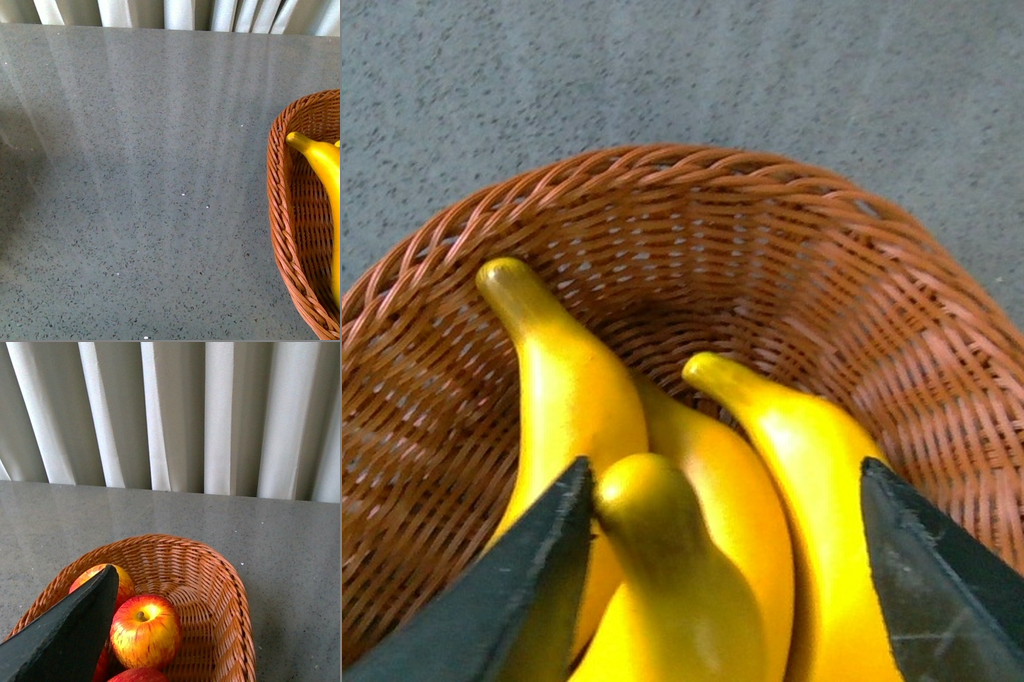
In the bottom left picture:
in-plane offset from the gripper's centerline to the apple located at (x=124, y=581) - left by 10 cm, then down by 16 cm
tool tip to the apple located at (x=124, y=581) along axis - 17 cm
